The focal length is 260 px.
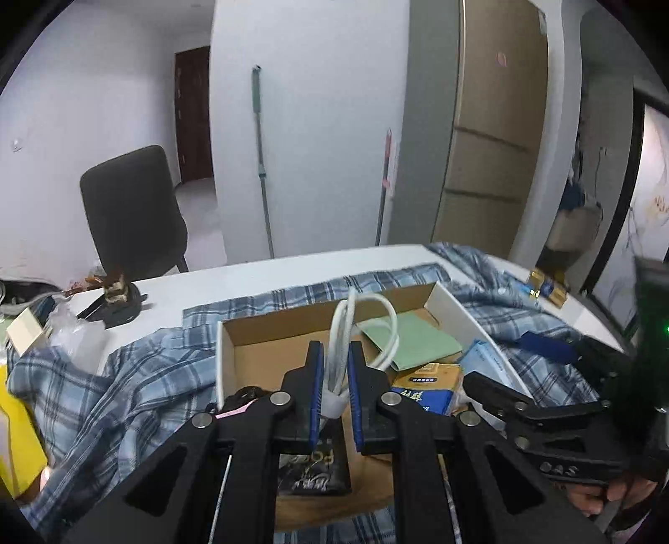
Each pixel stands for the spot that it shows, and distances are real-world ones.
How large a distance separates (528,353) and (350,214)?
1243 mm

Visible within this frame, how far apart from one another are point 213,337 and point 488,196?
1.098m

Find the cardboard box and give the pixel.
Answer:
(473, 318)

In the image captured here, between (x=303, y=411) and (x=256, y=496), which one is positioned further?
(x=303, y=411)

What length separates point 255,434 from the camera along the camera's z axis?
6.0 cm

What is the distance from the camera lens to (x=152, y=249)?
81.8cm

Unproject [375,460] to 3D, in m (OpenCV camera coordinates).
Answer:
(0.032, 0.138, 0.164)

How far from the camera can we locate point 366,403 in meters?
0.079

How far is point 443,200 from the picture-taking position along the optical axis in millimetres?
903

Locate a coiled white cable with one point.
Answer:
(360, 335)

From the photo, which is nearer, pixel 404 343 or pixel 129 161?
pixel 404 343

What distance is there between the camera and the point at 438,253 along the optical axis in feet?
1.421

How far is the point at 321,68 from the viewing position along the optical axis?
883mm

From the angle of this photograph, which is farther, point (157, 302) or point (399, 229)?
point (399, 229)

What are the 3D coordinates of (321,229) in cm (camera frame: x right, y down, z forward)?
(-7.2, -29.2, 141.0)

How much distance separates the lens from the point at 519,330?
0.244 m

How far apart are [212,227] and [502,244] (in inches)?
91.50

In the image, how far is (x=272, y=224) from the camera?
1325 mm

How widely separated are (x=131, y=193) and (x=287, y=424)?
37.24 inches
